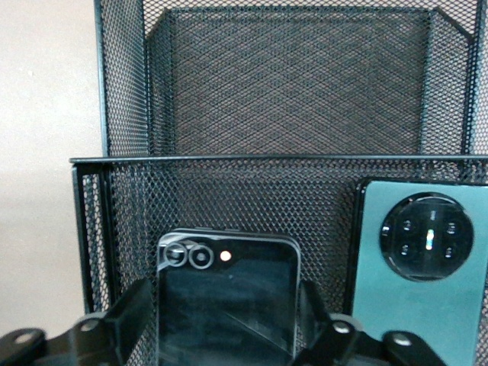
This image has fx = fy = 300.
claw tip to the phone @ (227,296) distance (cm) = 1
